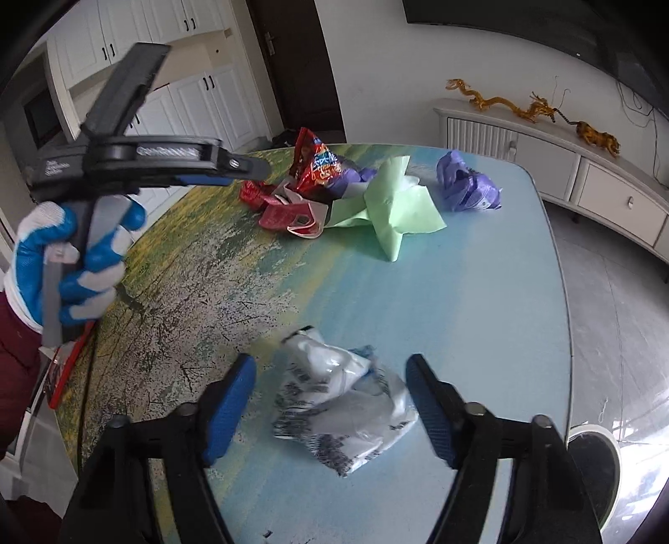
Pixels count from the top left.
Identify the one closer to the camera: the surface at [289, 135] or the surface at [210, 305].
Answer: the surface at [210, 305]
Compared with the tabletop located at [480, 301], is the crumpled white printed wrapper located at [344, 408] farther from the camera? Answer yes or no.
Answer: no
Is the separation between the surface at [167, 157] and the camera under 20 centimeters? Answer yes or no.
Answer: yes
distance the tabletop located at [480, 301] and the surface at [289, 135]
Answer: 216.4 centimeters
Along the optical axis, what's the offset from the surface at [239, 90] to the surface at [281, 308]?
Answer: -146.7 centimeters
